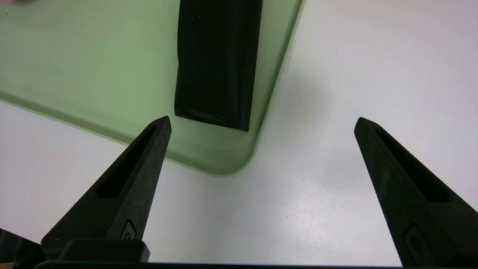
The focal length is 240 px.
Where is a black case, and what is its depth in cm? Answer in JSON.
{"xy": [219, 22], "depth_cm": 18.5}
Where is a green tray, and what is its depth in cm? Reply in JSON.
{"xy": [88, 56], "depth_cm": 24.2}
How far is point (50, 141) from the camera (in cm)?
25.4
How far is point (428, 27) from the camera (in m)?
0.21
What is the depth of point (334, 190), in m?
0.22
